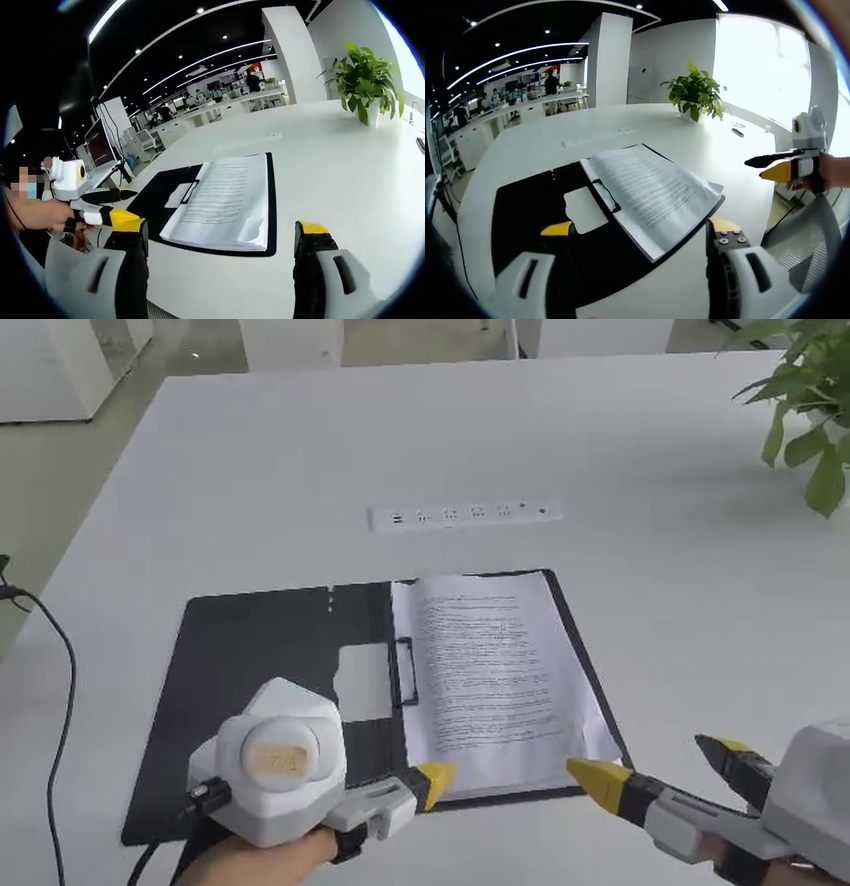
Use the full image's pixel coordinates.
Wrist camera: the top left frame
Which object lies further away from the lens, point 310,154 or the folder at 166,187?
The folder at 166,187
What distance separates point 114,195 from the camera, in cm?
22.2 cm
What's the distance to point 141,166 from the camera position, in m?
3.305 m
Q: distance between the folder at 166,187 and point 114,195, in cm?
23.9 cm
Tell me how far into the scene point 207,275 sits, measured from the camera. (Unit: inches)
6.6 in
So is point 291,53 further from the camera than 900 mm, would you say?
Yep
